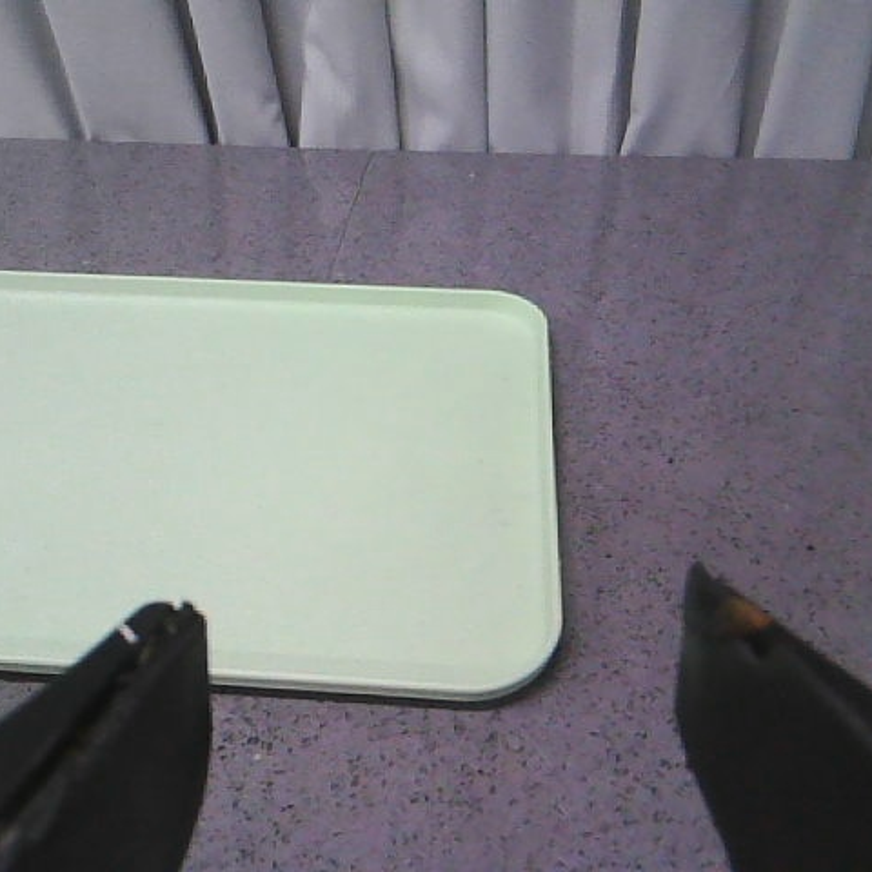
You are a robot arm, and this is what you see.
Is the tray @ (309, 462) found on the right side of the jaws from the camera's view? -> No
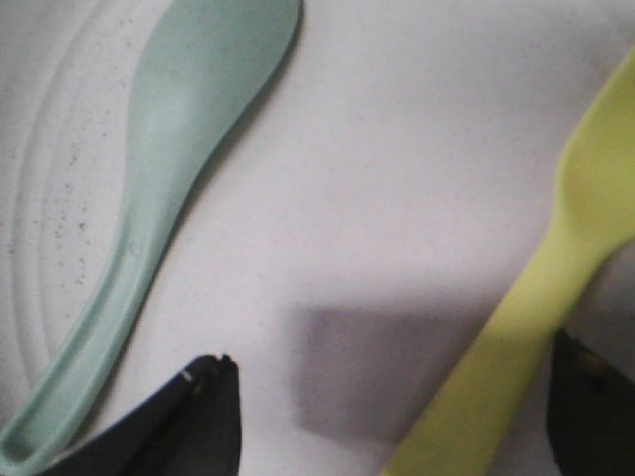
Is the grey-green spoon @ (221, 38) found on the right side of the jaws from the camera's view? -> No
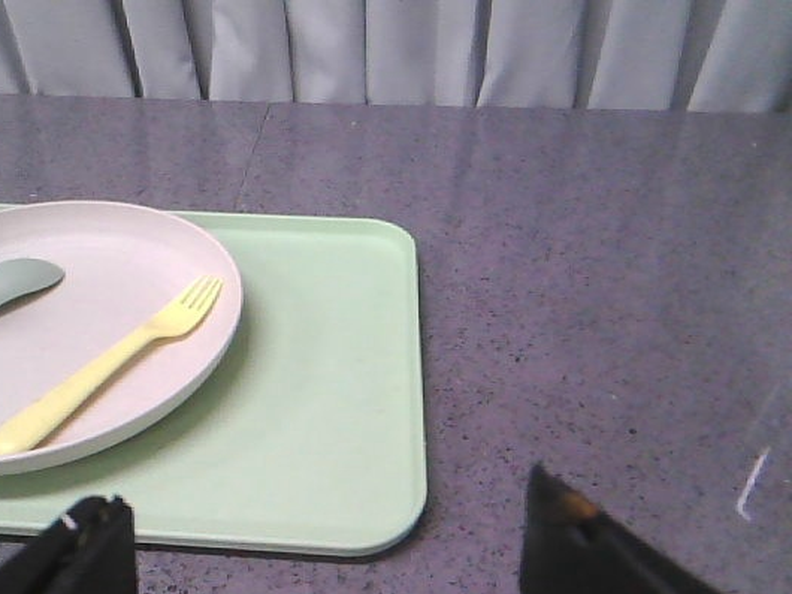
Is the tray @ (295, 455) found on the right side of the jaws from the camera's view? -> No
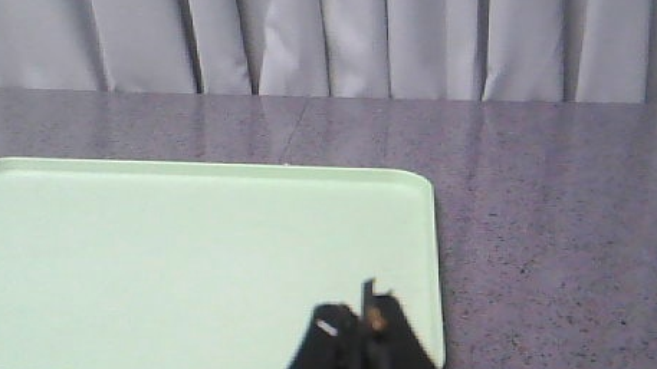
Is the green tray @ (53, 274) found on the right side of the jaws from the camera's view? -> No
